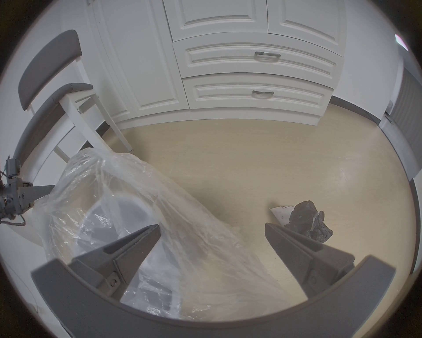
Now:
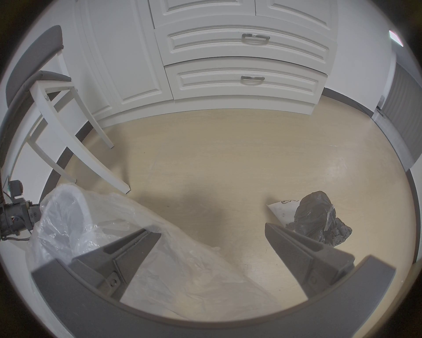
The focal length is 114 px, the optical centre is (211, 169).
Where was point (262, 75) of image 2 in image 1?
[271, 90]
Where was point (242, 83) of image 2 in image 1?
[253, 97]
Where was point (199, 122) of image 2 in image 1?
[213, 131]
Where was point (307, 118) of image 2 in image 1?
[312, 129]
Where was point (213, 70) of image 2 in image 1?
[227, 85]
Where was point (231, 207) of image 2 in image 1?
[240, 209]
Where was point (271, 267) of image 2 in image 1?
[270, 260]
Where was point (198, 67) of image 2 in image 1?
[214, 81]
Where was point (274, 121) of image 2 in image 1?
[281, 133]
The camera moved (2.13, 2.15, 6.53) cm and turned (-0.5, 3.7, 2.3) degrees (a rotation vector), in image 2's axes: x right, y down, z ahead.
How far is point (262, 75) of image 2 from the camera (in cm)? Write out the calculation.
In image 1: (271, 90)
Lens distortion: too large to triangulate
Estimated depth ≈ 39.6 cm
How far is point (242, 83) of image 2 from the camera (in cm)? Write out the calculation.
In image 1: (253, 97)
Lens distortion: too large to triangulate
Estimated depth ≈ 44.3 cm
